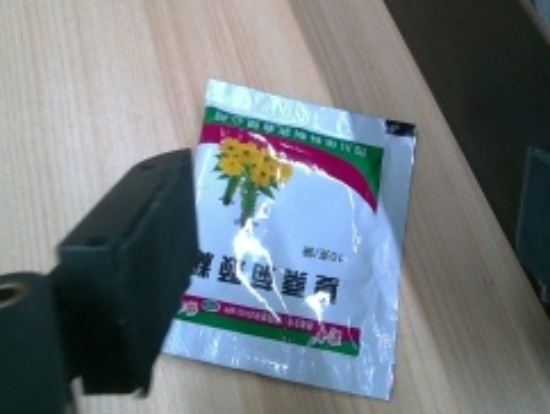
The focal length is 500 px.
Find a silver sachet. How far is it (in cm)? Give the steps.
Pixel: (292, 235)
Opposite edges: (277, 376), (319, 106)
Size in the image = √((319 - 277)² + (376 - 106)²) = 273 px
True size ≈ 8.3 cm
Depth = focal length · true size / size in the image = 500 · 8.3 / 273 = 15.2 cm
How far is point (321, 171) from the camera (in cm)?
15.6
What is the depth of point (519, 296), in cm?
14.5
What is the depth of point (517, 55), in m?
0.120
